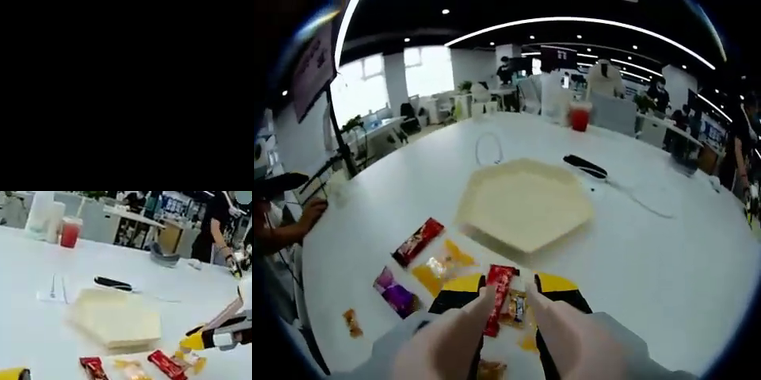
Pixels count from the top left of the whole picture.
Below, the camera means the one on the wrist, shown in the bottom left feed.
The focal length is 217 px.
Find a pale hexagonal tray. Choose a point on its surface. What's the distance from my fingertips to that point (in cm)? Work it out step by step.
Where the fingertips would meet: at (145, 351), depth: about 12.4 cm
Pale hexagonal tray: at (115, 318), depth: about 49.3 cm
Ahead = object depth - fingertip depth = 49.3 - 12.4 = 36.9 cm
Right of the fingertips: about -7.7 cm
Down from the fingertips: about 6.8 cm
Distance = sqrt(ahead^2 + right^2 + down^2) = sqrt(36.9^2 + (-7.7)^2 + 6.8^2) = 38.3 cm
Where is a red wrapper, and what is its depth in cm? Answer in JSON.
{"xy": [166, 366], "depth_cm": 38.0}
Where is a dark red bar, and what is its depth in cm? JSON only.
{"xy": [96, 379], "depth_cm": 29.3}
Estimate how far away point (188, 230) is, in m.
4.78
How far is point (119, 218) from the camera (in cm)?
298.4
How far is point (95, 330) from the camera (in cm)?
41.7
